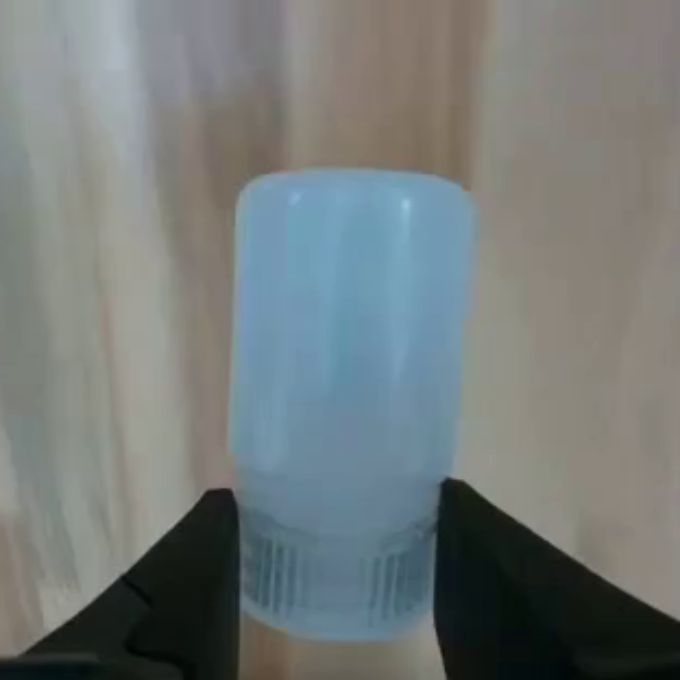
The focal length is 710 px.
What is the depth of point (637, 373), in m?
0.188
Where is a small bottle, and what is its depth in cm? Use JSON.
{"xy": [356, 236], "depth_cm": 9.3}
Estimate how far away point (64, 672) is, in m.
0.039
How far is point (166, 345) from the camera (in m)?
0.201
